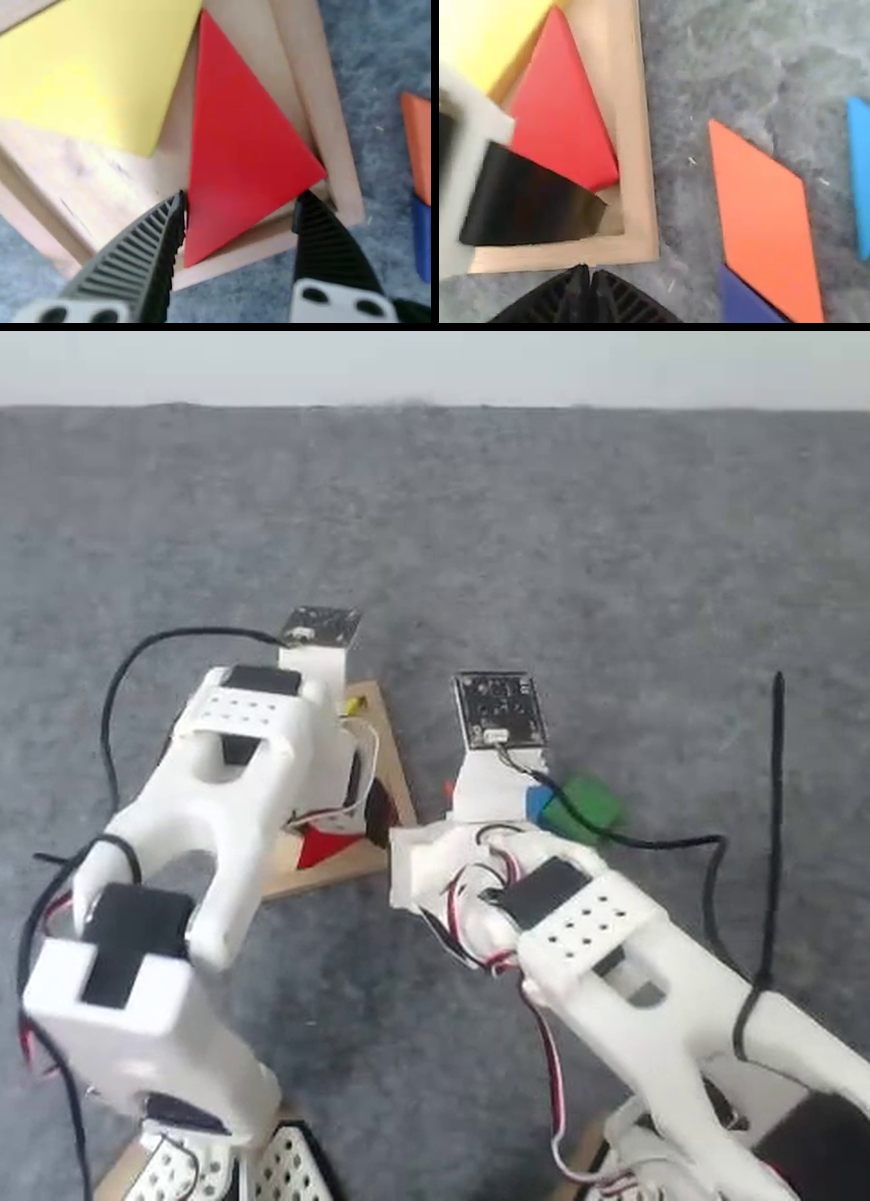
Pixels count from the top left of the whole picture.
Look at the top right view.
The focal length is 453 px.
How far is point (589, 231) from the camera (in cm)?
14.2
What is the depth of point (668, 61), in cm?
16.0
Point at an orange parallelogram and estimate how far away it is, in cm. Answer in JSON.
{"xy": [764, 229], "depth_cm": 13.9}
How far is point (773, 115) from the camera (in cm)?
14.8
